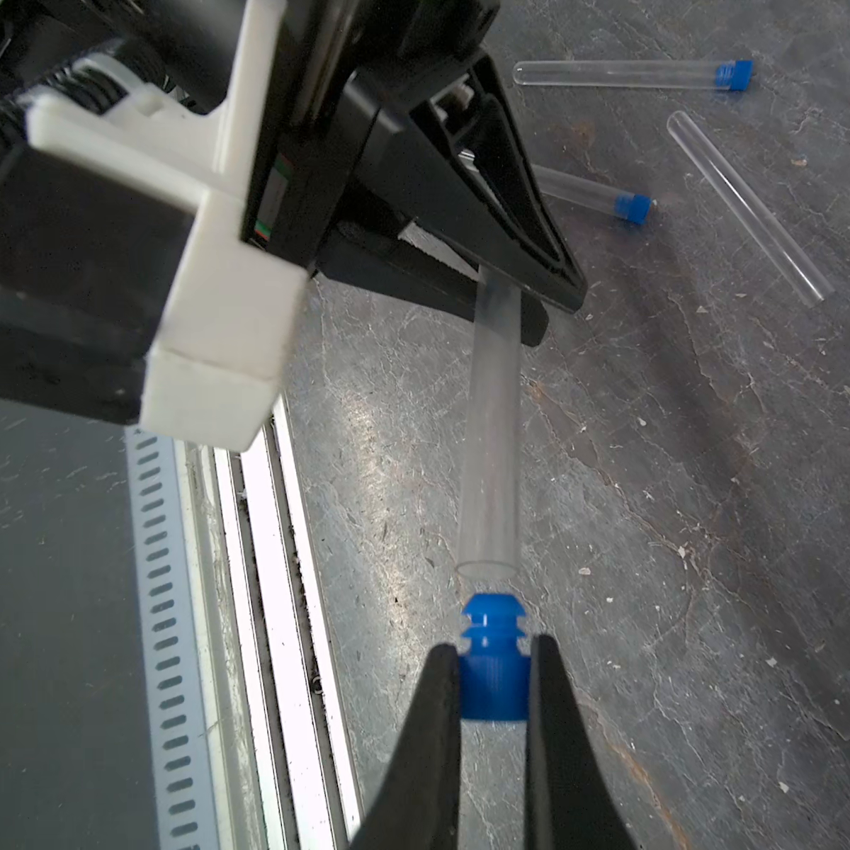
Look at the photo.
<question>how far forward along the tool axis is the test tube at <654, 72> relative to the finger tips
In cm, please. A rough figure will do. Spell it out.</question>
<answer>thirty-four centimetres</answer>
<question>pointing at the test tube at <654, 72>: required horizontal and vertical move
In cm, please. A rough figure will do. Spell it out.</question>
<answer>right by twelve centimetres, then up by fourteen centimetres</answer>
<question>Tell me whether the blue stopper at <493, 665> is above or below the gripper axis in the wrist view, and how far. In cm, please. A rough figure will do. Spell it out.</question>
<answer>up by one centimetre</answer>
